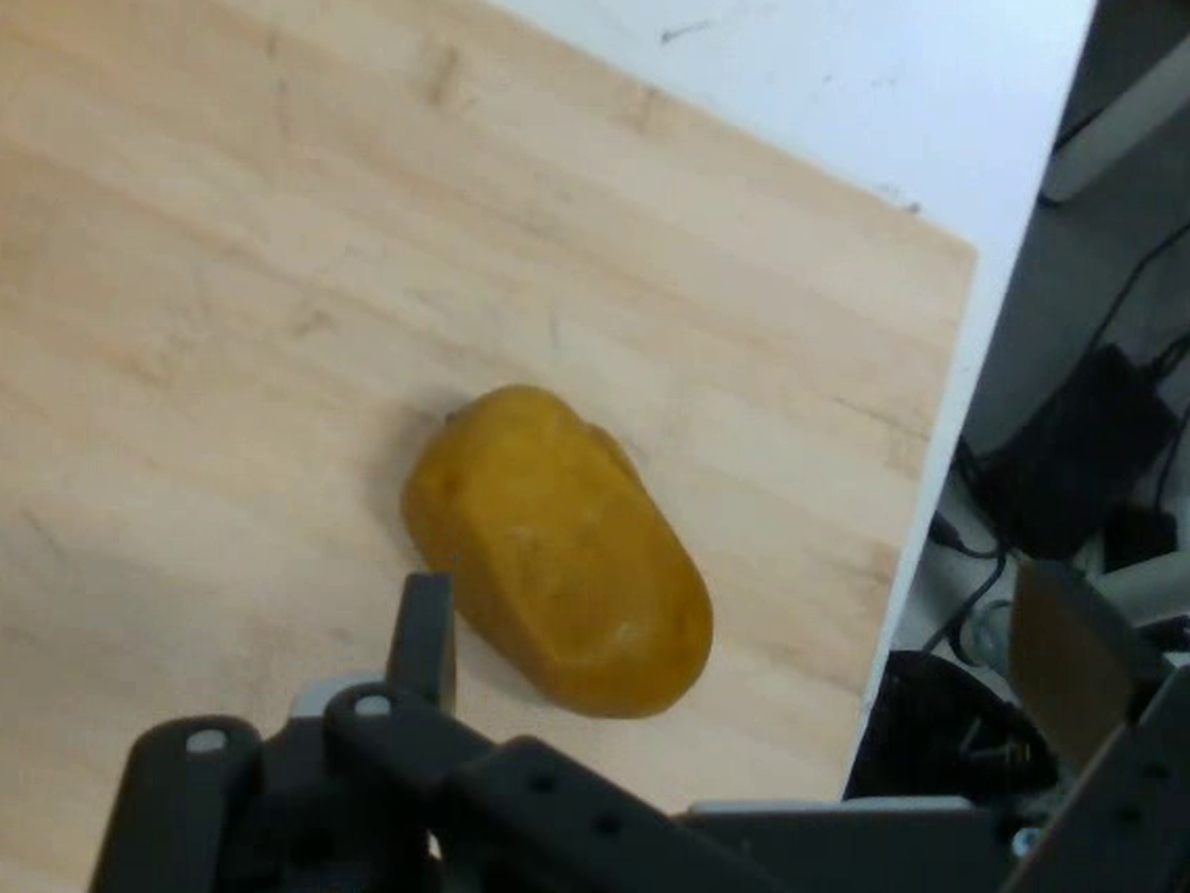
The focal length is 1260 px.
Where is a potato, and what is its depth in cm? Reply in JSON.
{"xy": [563, 551], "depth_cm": 30.5}
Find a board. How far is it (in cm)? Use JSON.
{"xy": [168, 377], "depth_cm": 34.3}
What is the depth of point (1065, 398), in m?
1.20
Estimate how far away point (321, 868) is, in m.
0.13
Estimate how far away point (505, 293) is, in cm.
38.1
